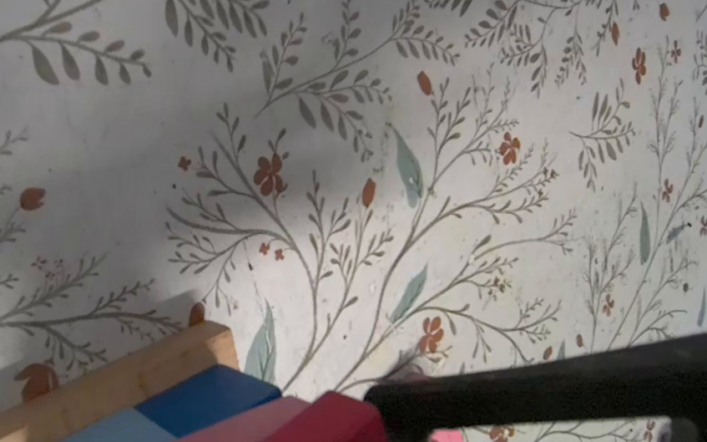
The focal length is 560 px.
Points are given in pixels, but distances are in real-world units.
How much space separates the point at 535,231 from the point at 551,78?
0.07 meters

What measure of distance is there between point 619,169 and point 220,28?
26.6 cm

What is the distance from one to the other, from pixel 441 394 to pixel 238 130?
9.8cm

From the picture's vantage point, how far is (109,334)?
0.15 meters

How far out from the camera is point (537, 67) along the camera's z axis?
0.31 m

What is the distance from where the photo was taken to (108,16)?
0.488ft

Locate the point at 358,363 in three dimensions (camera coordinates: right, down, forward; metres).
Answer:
(0.000, 0.052, 0.226)

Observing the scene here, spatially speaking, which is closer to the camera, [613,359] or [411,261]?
[613,359]

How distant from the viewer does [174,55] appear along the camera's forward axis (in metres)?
0.17

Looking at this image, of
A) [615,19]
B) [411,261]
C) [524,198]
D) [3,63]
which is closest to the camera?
[3,63]

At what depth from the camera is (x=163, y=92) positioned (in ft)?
0.53

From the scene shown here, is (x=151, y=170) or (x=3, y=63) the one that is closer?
(x=3, y=63)

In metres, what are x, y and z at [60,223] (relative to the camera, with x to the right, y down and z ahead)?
(-0.079, 0.000, 0.139)

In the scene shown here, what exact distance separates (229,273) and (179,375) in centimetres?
4.0

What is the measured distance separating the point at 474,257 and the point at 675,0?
22.4 centimetres

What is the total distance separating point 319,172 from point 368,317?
58mm

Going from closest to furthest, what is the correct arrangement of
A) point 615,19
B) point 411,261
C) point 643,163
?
point 411,261 < point 615,19 < point 643,163

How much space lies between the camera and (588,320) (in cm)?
35.5

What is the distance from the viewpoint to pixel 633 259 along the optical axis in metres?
0.39

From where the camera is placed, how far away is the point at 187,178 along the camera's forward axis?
0.551 ft

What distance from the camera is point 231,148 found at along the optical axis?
180mm

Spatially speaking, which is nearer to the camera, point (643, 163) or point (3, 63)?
point (3, 63)

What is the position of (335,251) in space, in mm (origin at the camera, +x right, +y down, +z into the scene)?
(-9, 11, 215)
